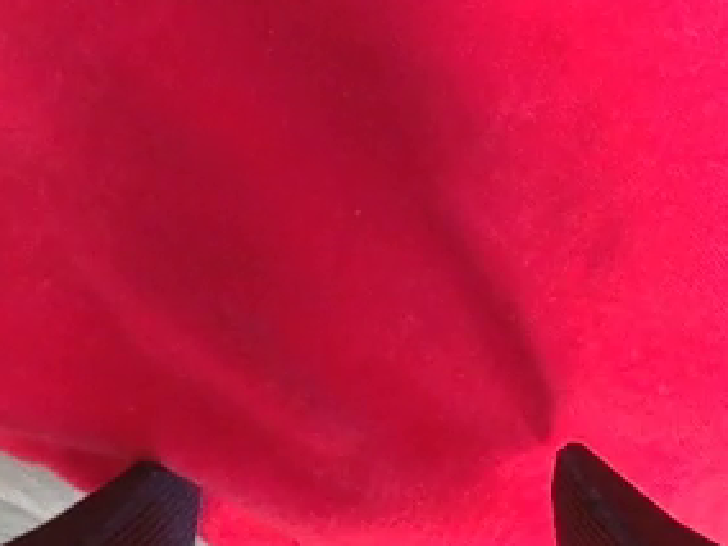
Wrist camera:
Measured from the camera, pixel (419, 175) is five inches away.
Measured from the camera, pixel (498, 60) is five inches away.
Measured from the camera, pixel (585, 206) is five inches away.
